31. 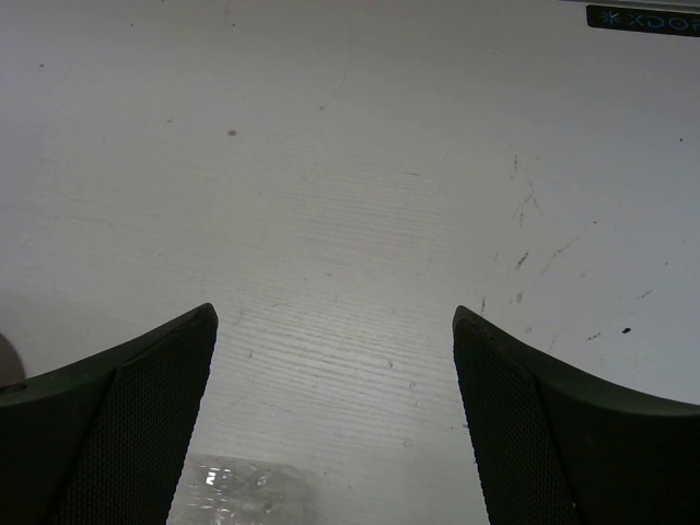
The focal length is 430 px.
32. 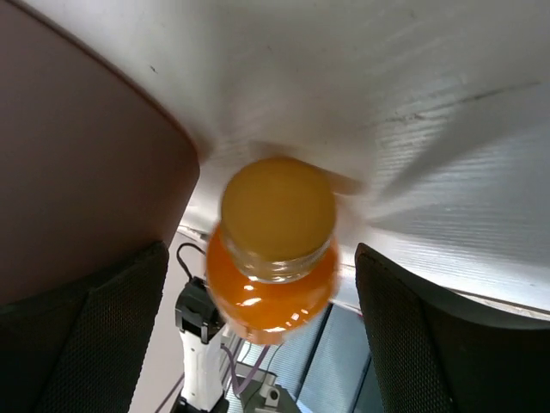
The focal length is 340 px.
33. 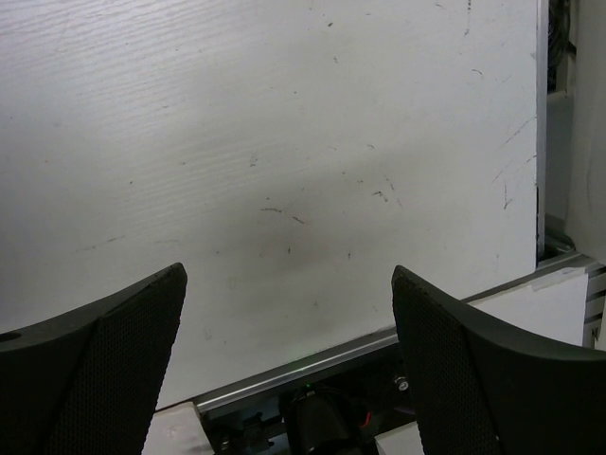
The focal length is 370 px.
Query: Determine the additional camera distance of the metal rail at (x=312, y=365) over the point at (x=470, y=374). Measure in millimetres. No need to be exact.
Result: 257
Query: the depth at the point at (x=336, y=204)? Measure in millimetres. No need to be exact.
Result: 288
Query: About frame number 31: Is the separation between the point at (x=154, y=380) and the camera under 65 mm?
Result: no
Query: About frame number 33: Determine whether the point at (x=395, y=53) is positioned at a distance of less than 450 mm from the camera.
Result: yes
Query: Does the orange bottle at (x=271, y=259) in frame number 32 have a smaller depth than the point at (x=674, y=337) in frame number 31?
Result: yes
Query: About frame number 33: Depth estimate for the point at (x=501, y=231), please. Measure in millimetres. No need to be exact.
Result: 334
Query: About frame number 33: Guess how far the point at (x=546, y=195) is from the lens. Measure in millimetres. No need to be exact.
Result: 369
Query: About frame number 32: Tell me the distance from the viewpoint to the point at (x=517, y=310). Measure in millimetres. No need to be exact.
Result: 179
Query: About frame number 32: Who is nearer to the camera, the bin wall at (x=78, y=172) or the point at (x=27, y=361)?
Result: point at (x=27, y=361)
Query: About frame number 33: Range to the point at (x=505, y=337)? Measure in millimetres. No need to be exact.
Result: 77
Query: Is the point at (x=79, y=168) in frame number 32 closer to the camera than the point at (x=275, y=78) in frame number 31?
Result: yes
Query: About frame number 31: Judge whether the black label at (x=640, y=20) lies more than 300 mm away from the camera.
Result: yes
